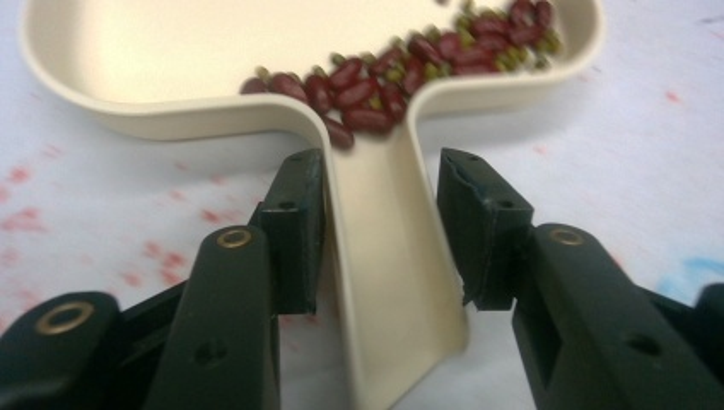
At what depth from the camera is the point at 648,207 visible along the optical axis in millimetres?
121

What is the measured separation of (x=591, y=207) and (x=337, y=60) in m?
0.097

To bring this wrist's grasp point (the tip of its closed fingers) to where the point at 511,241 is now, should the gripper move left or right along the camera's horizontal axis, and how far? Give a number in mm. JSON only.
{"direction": "right", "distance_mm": 23}

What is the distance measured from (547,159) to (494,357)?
67mm

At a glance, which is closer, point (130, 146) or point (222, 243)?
point (222, 243)

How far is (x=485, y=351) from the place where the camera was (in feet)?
0.333

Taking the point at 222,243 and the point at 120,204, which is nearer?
the point at 222,243

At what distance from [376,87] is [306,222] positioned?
62mm

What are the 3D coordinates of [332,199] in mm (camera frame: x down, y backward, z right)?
(-2, -91, -7)

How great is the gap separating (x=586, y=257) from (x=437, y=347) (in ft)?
0.148

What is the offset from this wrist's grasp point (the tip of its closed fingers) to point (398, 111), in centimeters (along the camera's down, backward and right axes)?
(-2.3, -0.2, 0.6)

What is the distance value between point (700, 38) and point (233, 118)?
185 millimetres

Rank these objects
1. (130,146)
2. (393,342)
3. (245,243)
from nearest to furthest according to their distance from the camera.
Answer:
(245,243)
(393,342)
(130,146)

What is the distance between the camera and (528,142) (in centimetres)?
12.5

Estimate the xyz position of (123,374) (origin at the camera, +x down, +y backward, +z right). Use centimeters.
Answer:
(2.3, -5.1, -3.3)

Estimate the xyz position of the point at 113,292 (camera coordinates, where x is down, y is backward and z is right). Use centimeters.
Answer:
(2.3, -9.8, -6.6)

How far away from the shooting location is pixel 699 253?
11.8 centimetres

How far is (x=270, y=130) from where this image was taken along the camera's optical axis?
0.113m

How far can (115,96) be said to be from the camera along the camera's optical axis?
11.7cm

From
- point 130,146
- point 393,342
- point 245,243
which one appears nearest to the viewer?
point 245,243

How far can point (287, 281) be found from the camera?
71mm

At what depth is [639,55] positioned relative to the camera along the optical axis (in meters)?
0.144

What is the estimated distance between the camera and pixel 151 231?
0.104m

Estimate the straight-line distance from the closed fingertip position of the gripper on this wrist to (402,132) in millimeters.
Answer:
18

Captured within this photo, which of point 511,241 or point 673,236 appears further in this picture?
point 673,236

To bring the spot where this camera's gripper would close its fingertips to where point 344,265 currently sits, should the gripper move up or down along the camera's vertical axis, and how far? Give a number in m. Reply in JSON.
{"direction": "down", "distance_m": 0.019}

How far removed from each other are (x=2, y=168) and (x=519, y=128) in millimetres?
160
